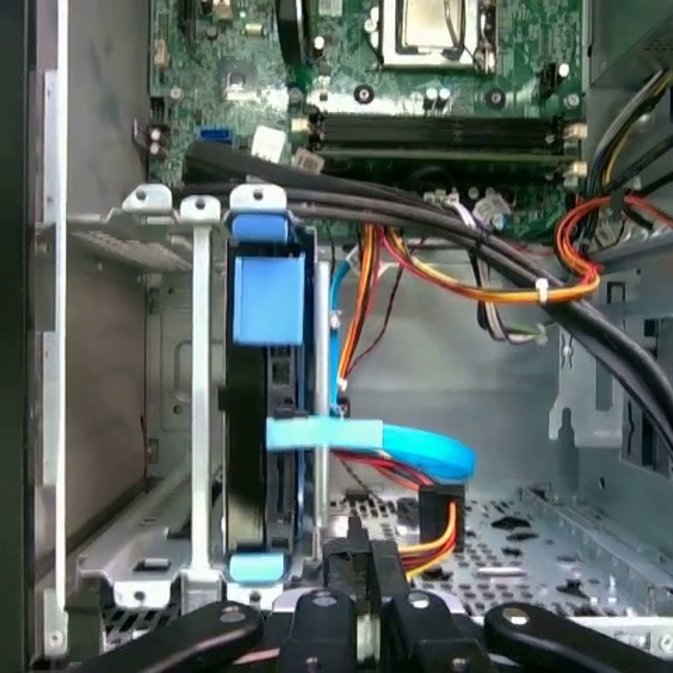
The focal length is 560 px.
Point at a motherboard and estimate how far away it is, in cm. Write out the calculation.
Location: (438, 98)
Endpoints: (150, 121), (579, 121)
Apparent span = 579 - 150 = 429 px
Real span ≈ 23.8 cm
Depth = focal length · real span / apparent span = 560 · 23.8 / 429 = 31.1 cm
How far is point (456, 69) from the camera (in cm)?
31.5
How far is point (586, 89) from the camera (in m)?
0.326
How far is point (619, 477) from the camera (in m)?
0.280
